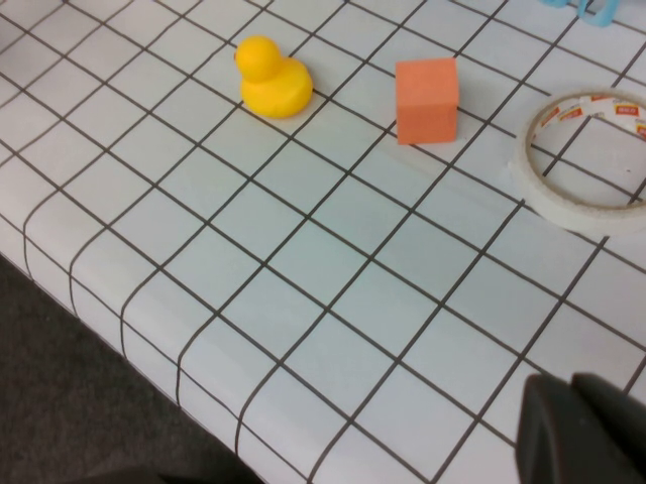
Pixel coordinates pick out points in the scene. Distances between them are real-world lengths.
> How far would I have to move to get from pixel (98, 313) to pixel (54, 436) in a straight line?
92.2 centimeters
> How far would I have to move to get from pixel (553, 254) to pixel (182, 285) in a straight line?
21.2 centimeters
> How far would I have to move to get from pixel (553, 239) to pixel (533, 210) in a straight line?
2.1 centimeters
> the depth at pixel (98, 313)?
37.6 centimeters
> Camera distance of pixel (182, 285)?
35.8 centimeters
> Tell me the distance from the viewpoint to pixel (553, 254).
33.9 centimeters
> What depth does the camera see pixel (553, 239) at?
34.3 centimeters
